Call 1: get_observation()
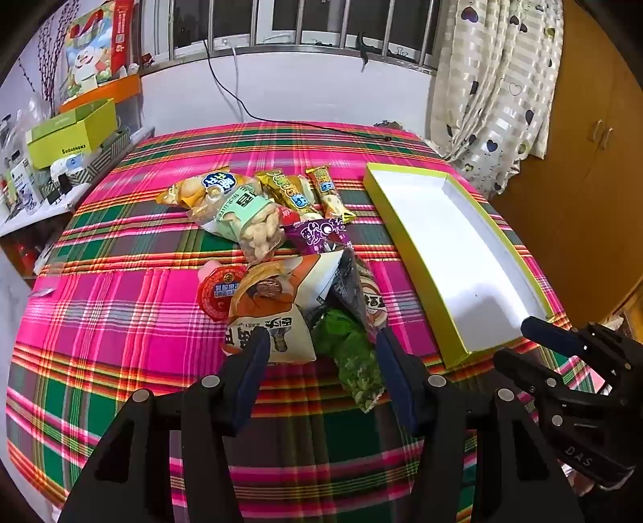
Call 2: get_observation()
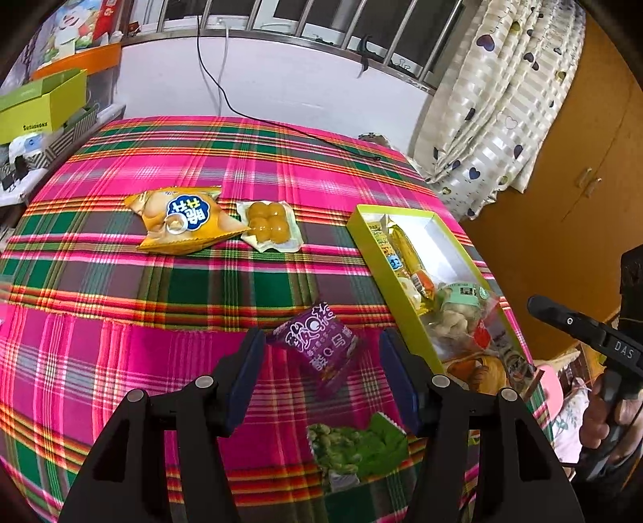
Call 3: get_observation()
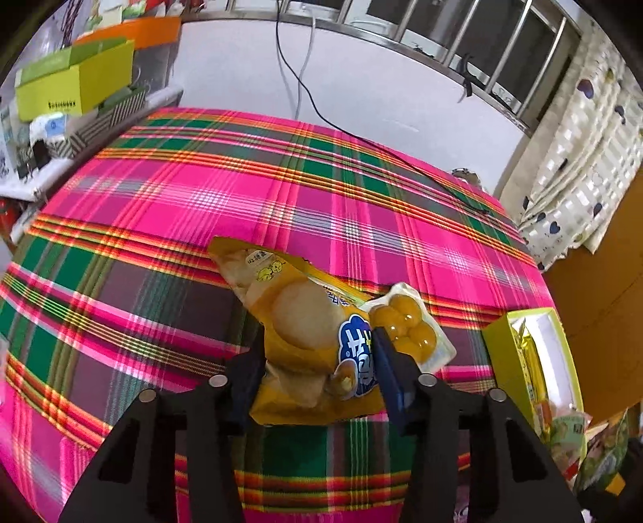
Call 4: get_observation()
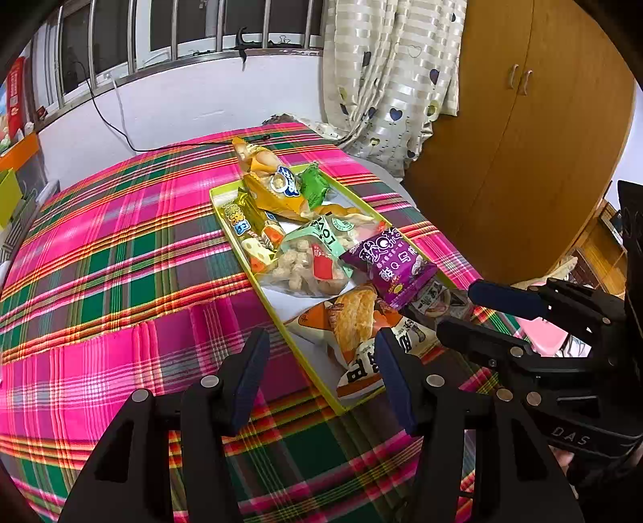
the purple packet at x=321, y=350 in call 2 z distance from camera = 16.3cm.
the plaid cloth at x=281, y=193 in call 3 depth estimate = 23.8cm.
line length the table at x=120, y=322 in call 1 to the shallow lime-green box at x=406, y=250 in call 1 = 29.0cm.
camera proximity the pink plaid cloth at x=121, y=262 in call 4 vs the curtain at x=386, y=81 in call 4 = The pink plaid cloth.
